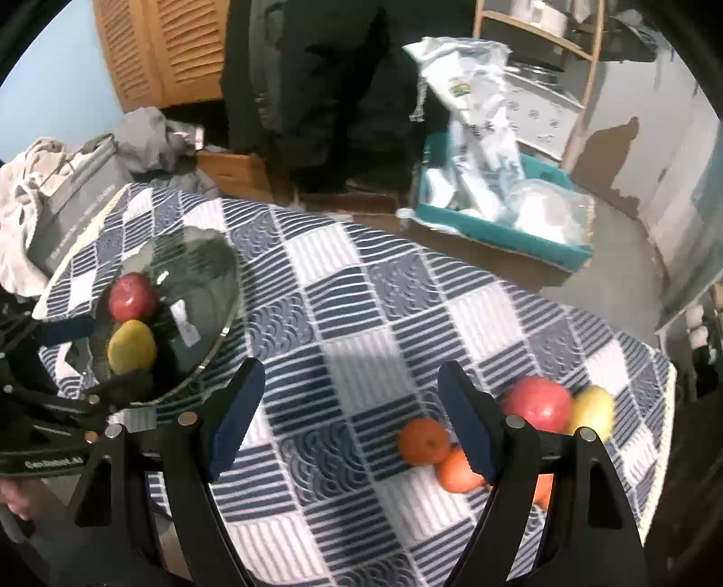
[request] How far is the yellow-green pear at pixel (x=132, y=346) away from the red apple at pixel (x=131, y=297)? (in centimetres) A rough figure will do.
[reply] I'd say 7cm.
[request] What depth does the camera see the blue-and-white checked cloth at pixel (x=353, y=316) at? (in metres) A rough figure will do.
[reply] I'd estimate 0.28m.
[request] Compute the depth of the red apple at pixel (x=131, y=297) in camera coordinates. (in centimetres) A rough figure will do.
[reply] I'd say 27cm.
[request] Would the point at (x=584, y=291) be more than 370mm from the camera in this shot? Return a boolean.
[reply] True
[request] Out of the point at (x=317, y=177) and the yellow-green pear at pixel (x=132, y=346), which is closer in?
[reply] The yellow-green pear at pixel (x=132, y=346), I think.
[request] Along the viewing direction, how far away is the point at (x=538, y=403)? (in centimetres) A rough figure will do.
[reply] The point at (x=538, y=403) sits about 19cm away.
